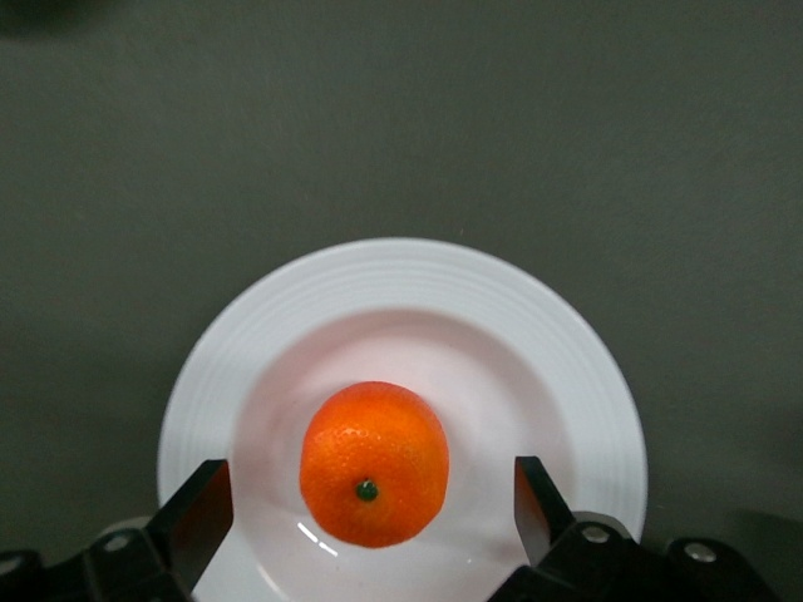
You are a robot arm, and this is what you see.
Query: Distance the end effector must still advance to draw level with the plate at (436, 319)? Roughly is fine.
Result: 7 centimeters
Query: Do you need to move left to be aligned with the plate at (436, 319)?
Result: no
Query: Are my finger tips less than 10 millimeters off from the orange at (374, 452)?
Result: no
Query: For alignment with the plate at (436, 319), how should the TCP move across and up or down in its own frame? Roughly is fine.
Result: 2 centimeters to the right; 5 centimeters up
